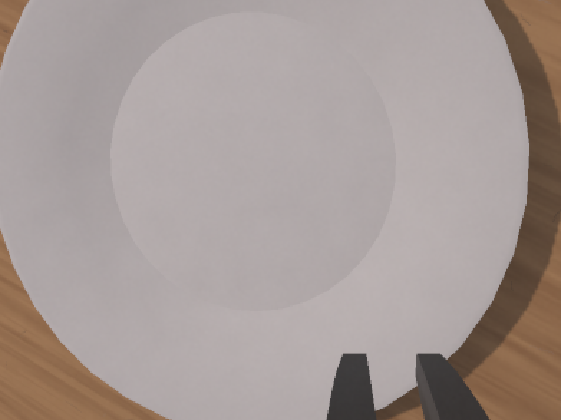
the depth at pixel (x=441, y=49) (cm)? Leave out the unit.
20.2

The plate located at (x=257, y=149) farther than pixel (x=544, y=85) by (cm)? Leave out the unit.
3.2

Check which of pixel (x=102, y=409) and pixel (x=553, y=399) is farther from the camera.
pixel (x=102, y=409)

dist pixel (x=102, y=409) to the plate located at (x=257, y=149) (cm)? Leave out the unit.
16.3

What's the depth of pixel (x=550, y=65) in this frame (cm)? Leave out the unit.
20.5

